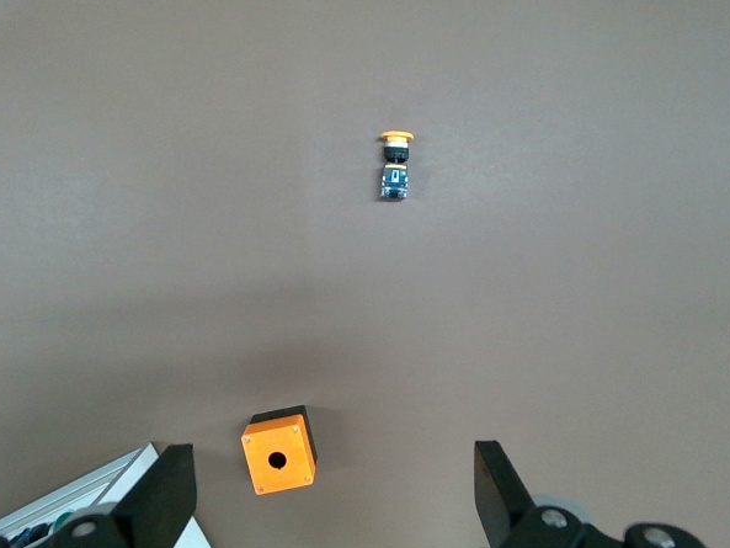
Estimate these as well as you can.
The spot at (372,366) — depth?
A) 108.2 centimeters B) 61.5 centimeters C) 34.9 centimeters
B)
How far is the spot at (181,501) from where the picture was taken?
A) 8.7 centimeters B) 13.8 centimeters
B)
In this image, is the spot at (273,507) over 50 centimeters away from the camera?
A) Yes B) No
A)
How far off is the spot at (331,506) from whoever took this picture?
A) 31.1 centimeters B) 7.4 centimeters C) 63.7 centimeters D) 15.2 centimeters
C)
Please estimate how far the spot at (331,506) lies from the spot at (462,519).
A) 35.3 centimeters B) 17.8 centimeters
B)
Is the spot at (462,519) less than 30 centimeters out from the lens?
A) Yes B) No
B)
